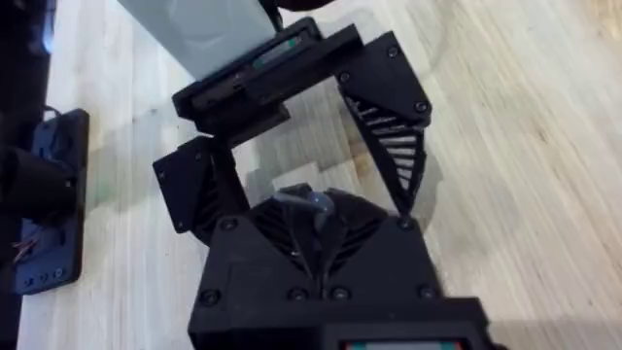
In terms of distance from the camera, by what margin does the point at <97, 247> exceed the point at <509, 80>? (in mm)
58
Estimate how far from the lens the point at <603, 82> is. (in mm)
277
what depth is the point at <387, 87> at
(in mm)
206
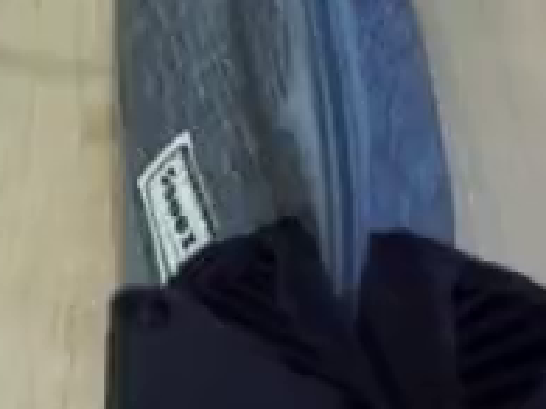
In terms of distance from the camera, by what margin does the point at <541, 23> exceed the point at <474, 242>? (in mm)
54
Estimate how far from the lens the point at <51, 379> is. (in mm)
261
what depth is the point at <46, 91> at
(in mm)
325
